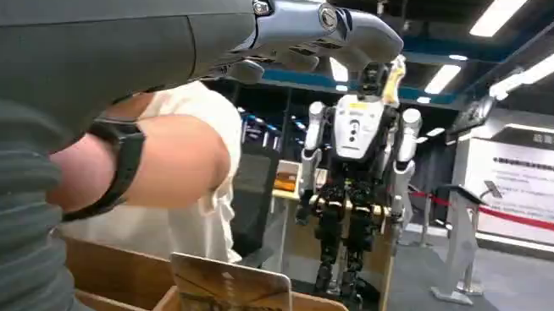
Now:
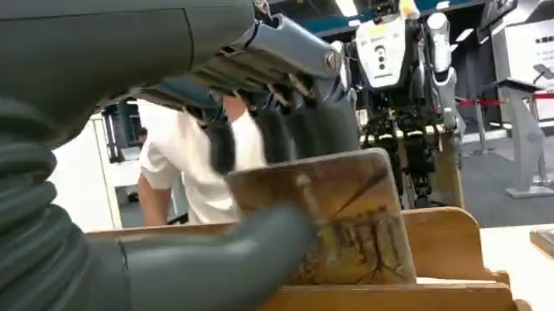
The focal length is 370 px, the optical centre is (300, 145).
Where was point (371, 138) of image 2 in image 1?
[322, 200]
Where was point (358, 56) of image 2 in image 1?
[334, 122]
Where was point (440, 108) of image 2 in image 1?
[393, 193]
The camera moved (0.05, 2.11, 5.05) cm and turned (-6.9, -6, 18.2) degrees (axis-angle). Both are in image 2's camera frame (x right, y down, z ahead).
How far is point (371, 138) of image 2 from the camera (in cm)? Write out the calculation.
Same point in image 1: (322, 200)
Lens distortion: small
Corrected for the turn = (322, 200) rotated by (6.9, 6, -18.2) degrees = (369, 140)
Shift in x = 369 - 371 = -2 px, too small to triangulate
Estimated depth ~ 215.3 cm
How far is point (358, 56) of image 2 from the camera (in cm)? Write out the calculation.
Same point in image 1: (334, 122)
Lens distortion: small
Corrected for the turn = (334, 122) rotated by (6.9, 6, -18.2) degrees = (357, 61)
Shift in y = 61 - 56 = 5 px, too small to triangulate
Estimated depth ~ 202.1 cm
